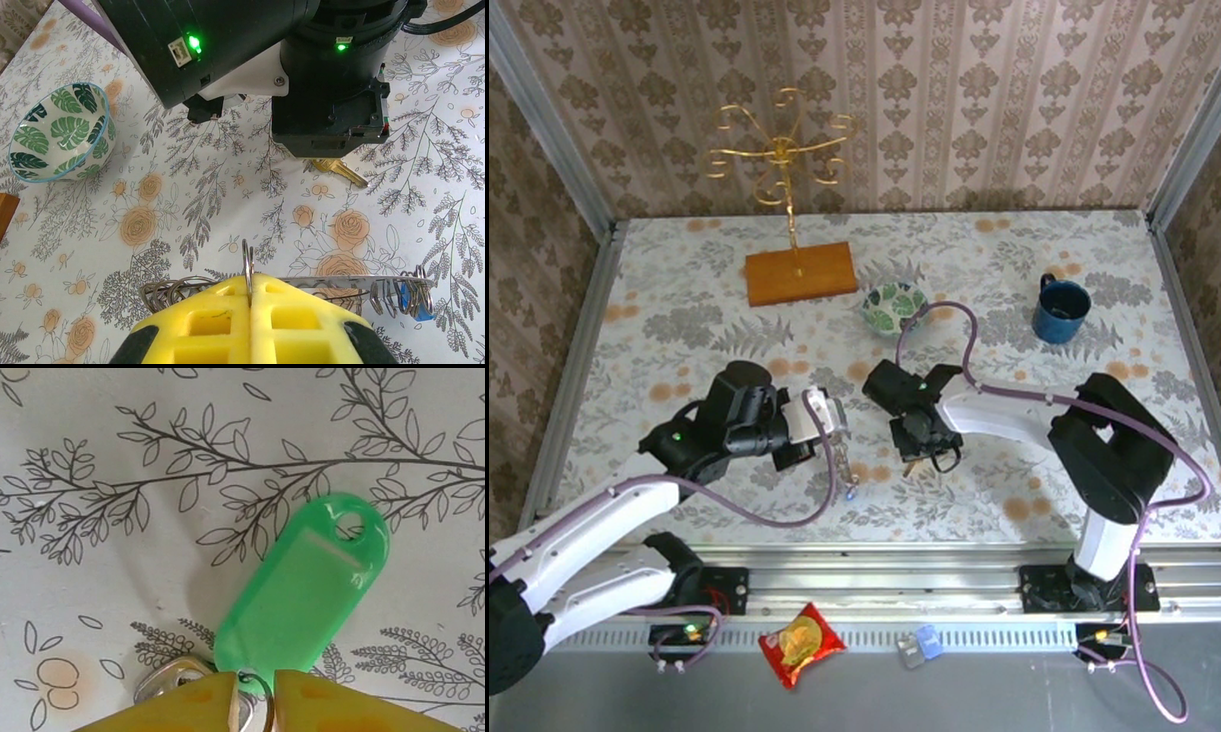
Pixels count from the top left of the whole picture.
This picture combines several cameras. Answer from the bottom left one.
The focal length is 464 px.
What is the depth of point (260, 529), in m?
0.094
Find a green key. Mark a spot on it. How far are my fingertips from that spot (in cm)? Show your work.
Where the fingertips would meet: pixel (257, 693), depth ≈ 9.3 cm
Green key: pixel (302, 583), depth ≈ 9.6 cm
Forward = object depth - fingertip depth = 9.6 - 9.3 = 0.3 cm
Right of the fingertips ≈ 0.9 cm
Down from the fingertips ≈ -2.2 cm
Total distance = sqrt(forward^2 + right^2 + down^2) = sqrt(0.3^2 + 0.9^2 + (-2.2)^2) = 2.4 cm
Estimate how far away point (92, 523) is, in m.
0.092
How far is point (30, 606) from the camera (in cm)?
9.6
